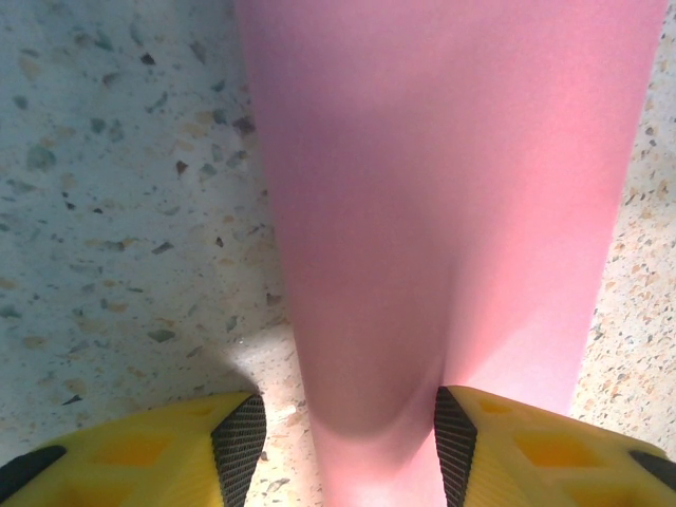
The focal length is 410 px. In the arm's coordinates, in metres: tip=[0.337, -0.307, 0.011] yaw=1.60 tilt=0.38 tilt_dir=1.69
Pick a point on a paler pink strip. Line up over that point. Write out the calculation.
Paler pink strip: pixel (447, 139)
Going straight down, the gripper lands at: (340, 397)
Error right in the image ≈ 0.022 m
Error up in the image ≈ 0.056 m
Image right, in the arm's axes = (cos(yaw), sin(yaw)) = (cos(1.60), sin(1.60)) = (-0.029, 1.000)
Image up, in the arm's axes = (-sin(yaw), cos(yaw)) = (-1.000, -0.029)
Move = error right * image right + error up * image up = 0.022 * (-0.029, 1.000) + 0.056 * (-1.000, -0.029) = (-0.057, 0.020) m
Target = tip + move = (0.337, -0.307) + (-0.057, 0.020) = (0.280, -0.287) m
Length of the move = sqrt((-0.057)^2 + 0.020^2) = 0.060 m
Lined up before moving (within 0.02 m)? 0.060 >= 0.02, so no
